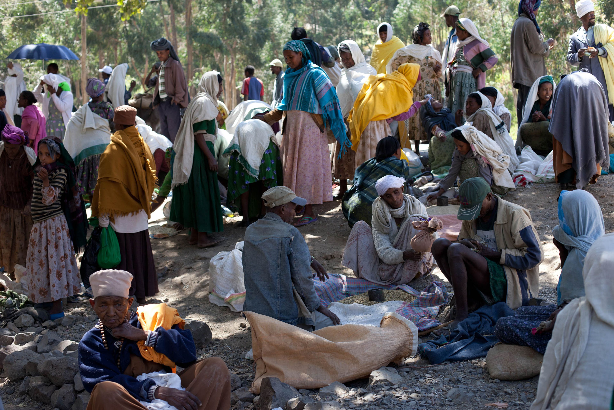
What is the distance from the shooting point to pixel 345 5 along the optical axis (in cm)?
3312

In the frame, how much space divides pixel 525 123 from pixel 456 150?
2.07m

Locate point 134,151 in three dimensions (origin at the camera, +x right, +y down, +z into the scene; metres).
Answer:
(-1.51, -0.47, 4.84)

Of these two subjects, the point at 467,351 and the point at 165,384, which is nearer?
the point at 165,384

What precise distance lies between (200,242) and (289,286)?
2.91 m

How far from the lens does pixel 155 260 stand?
6.51 meters

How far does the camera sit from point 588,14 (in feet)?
25.3

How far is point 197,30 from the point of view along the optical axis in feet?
79.0

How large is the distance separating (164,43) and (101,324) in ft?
18.8

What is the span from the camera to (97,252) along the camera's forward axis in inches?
192

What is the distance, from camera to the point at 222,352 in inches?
166

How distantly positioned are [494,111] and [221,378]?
20.0ft

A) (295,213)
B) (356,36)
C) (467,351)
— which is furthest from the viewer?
(356,36)

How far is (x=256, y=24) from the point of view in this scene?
25578mm

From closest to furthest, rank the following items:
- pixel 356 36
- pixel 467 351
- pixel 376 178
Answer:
pixel 467 351 → pixel 376 178 → pixel 356 36

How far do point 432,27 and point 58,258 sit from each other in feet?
87.5

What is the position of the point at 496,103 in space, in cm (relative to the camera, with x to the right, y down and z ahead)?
(264, -141, 773)

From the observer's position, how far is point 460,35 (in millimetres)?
8078

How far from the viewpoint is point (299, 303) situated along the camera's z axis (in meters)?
3.91

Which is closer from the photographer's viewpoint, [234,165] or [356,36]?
[234,165]

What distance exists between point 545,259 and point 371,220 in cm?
170

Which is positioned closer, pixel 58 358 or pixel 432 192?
pixel 58 358

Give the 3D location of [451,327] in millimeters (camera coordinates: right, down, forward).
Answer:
(1008, 851, 3863)
